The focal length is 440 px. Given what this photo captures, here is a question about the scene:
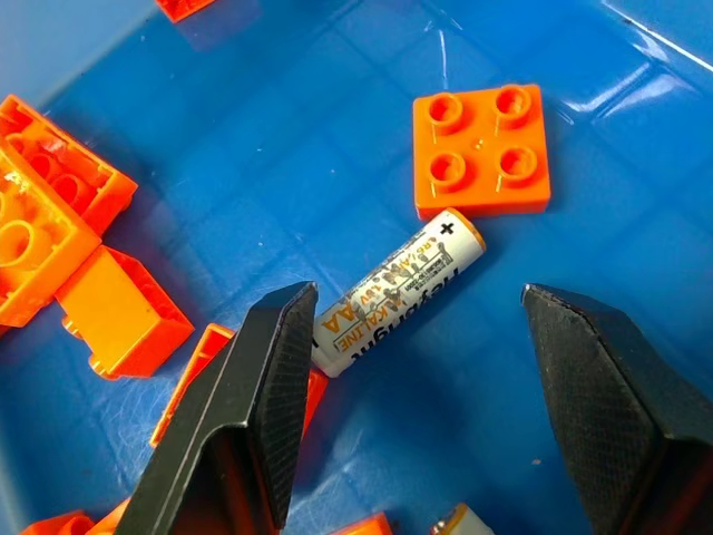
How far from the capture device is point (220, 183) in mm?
136

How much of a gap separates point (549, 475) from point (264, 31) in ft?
0.507

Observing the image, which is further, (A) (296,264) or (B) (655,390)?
(A) (296,264)

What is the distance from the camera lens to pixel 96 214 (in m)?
0.131

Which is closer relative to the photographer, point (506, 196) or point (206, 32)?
point (506, 196)

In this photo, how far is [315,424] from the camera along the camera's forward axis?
0.108m

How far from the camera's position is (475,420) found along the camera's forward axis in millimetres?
99

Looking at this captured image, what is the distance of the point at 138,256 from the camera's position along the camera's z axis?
13.6 centimetres

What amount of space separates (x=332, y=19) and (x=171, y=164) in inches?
2.80

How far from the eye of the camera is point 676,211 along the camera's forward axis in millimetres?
102

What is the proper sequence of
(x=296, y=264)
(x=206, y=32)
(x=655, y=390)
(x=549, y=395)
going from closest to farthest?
1. (x=655, y=390)
2. (x=549, y=395)
3. (x=296, y=264)
4. (x=206, y=32)

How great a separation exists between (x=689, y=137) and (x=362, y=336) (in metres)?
0.093

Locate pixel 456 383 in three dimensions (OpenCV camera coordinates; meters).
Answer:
(0.025, 0.027, 0.103)

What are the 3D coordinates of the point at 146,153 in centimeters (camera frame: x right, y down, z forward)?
(-6.8, -3.8, 14.6)

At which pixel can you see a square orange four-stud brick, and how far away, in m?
(480, 151), 0.109 m

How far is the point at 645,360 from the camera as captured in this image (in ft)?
0.218

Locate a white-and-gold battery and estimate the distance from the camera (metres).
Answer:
(397, 293), 0.102 metres

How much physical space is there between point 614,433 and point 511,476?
3.5cm

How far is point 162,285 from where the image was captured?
13.1cm
